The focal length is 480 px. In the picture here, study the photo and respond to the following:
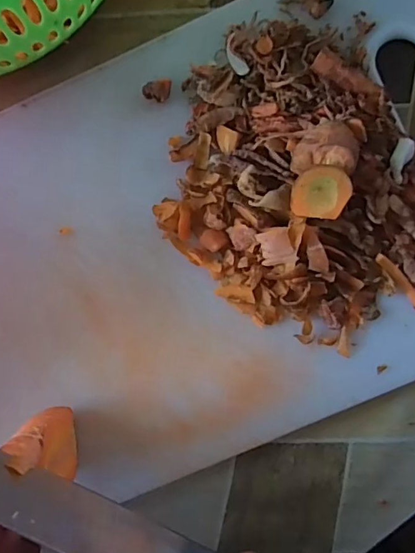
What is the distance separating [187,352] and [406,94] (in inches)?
6.53

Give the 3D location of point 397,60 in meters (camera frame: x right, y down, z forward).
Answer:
(0.093, -0.107, 0.241)

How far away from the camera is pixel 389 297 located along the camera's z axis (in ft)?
0.76

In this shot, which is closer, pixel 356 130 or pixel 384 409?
pixel 356 130

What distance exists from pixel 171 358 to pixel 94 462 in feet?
0.21

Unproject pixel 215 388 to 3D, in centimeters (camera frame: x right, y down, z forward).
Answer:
(0.3, 5.4, 23.2)

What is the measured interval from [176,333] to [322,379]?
72mm

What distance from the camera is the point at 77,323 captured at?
9.16 inches

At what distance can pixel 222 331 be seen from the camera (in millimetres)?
232

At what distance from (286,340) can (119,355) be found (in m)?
0.08

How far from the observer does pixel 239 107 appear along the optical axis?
224 millimetres

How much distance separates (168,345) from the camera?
23.5 cm

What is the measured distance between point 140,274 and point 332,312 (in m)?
0.09

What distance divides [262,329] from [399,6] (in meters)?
0.17

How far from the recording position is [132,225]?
23.1 cm

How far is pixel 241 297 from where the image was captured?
229 mm

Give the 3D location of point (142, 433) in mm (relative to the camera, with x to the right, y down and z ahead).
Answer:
(-32, 77, 233)

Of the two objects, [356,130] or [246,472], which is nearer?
[356,130]

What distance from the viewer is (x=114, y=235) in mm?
231

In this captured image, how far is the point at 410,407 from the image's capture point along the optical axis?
237 millimetres

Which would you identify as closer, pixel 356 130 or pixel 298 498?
pixel 356 130
